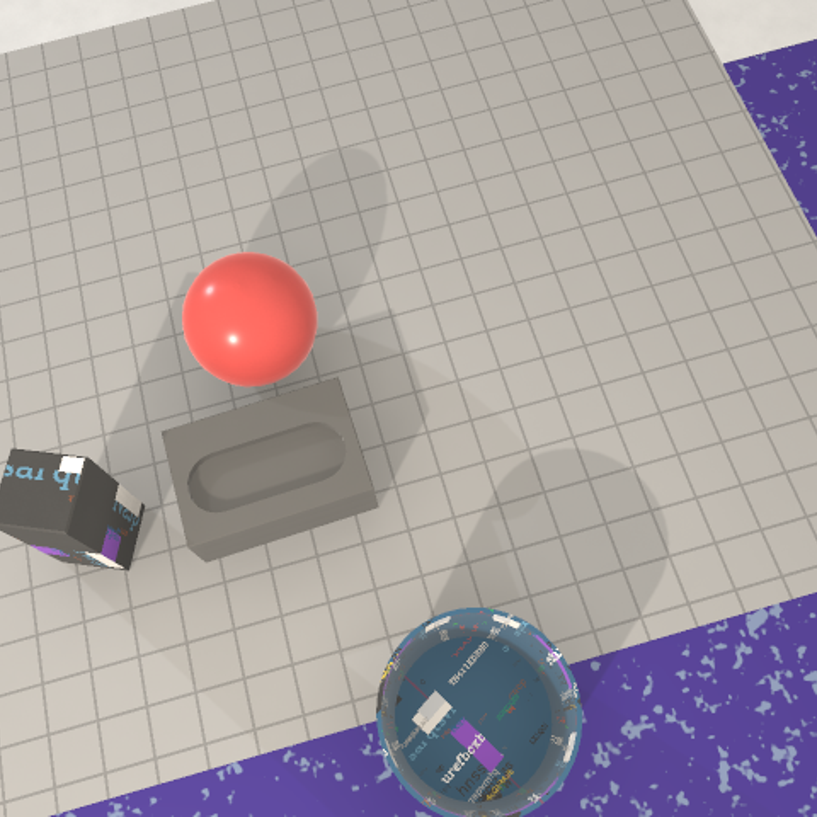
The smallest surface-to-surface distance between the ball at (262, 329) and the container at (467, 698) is 12.0 cm.
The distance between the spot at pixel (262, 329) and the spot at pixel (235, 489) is 6.4 cm.
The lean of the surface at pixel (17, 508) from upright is 90 degrees.
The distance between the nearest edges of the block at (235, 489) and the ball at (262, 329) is 0.9 cm.
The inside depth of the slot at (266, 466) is 0.4 cm.
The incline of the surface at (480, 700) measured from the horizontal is 0 degrees.
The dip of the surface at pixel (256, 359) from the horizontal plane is 65 degrees.
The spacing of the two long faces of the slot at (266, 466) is 2.5 cm.
